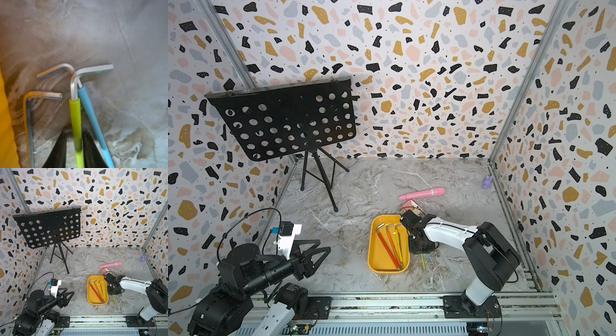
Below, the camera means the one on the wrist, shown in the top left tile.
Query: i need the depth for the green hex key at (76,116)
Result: 7.6 cm
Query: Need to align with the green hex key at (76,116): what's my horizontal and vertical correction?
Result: left 0.0 cm, then up 3.2 cm
